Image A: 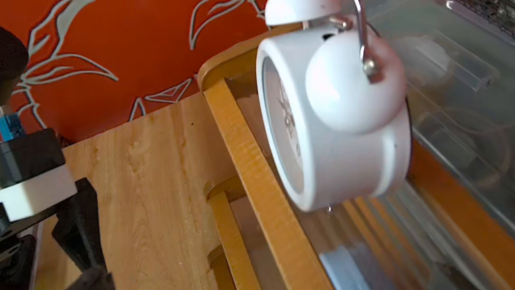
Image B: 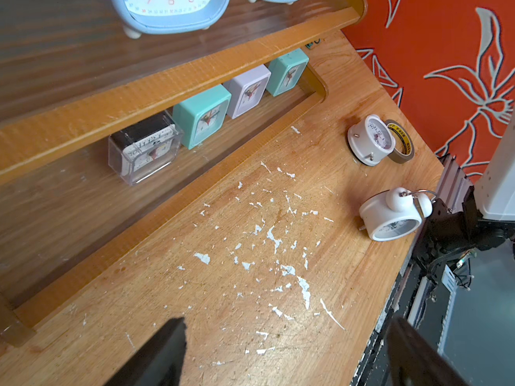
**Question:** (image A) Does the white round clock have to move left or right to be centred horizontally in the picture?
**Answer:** left

